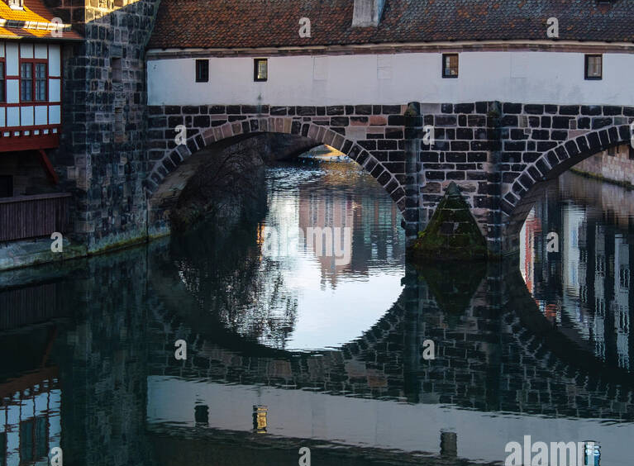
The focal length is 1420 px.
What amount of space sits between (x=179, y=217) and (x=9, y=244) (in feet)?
31.2

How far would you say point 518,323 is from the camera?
27.3 meters

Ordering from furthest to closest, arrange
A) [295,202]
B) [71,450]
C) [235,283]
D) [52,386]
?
[295,202] → [235,283] → [52,386] → [71,450]

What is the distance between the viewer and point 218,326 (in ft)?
89.6

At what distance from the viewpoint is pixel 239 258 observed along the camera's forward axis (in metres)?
36.7

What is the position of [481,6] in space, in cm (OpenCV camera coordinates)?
(399, -550, 3468)

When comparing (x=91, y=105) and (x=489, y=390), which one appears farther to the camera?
(x=91, y=105)

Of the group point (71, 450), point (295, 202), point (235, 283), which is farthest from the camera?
point (295, 202)

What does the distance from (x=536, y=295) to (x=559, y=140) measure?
14.2 ft

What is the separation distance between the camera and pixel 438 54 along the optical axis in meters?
34.1

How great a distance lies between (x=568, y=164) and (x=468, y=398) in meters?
13.8

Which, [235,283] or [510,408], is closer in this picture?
[510,408]

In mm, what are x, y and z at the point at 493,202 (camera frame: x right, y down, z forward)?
(4229, -719, 34017)

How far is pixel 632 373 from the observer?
2340 centimetres

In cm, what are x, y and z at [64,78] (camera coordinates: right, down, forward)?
(-611, -375, 3451)

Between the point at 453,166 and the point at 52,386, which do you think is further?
the point at 453,166

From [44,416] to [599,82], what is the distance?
17.7 metres

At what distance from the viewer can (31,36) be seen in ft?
107

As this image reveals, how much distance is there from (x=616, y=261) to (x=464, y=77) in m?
6.14

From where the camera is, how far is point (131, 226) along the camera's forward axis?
3737 cm

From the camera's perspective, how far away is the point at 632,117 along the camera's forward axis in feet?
107

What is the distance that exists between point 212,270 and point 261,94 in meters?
4.74

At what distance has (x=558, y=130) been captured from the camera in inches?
1310
